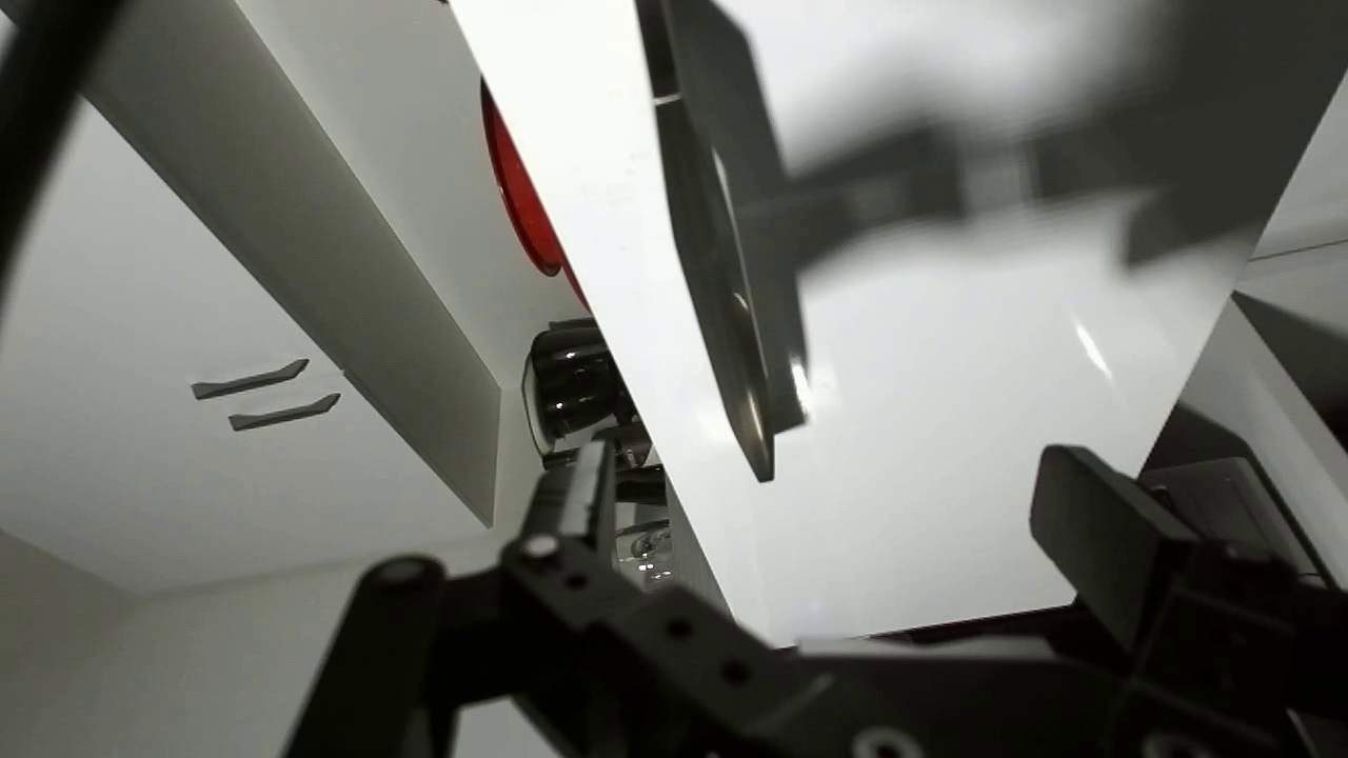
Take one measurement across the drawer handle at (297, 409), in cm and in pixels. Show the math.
Physical size ≈ 15.6 cm
Edge pixels: (231, 424), (336, 401)
Apparent size = √((336 - 231)² + (424 - 401)²) = 107 px
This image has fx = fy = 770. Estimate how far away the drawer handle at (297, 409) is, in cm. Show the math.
Depth = focal length · physical size / apparent size = 770 · 15.6 / 107 = 112.3 cm
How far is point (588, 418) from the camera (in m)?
1.374
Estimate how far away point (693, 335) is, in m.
0.237
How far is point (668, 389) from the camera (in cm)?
26.0
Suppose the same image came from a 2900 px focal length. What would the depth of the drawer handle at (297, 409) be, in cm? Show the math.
Depth = focal length · physical size / apparent size = 2900 · 15.6 / 107 = 422.8 cm
